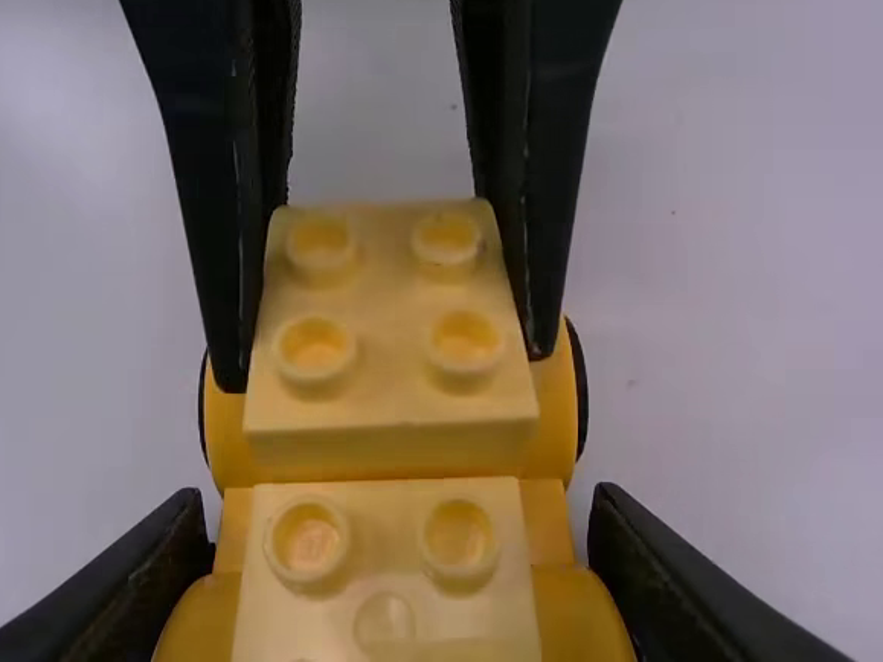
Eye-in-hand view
* **hand lateral shift for the block at (380,571):** left: 0.2 centimeters
* **the block at (380,571) camera depth:** 6.3 centimeters
